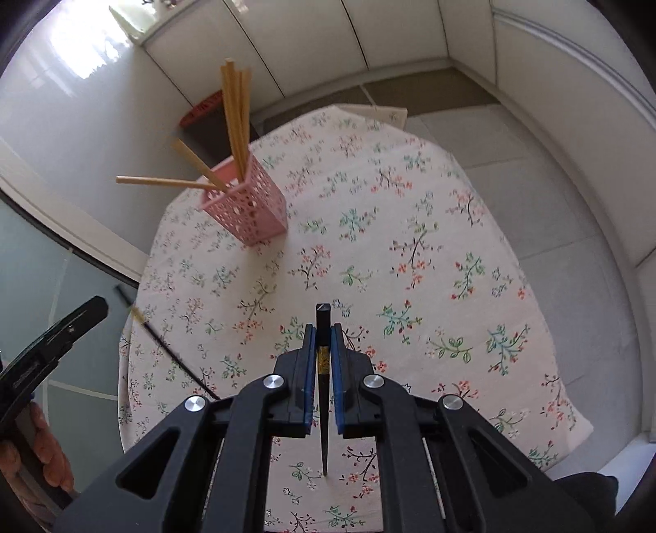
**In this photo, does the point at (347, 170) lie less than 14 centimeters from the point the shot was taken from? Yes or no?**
no

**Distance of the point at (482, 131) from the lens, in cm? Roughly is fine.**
approximately 61 centimeters

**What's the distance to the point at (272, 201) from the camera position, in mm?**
approximately 320 millimeters

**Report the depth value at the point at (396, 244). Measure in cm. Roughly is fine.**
approximately 27 centimeters

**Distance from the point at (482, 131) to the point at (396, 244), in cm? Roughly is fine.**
approximately 70 centimeters

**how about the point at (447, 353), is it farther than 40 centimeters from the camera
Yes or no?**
no

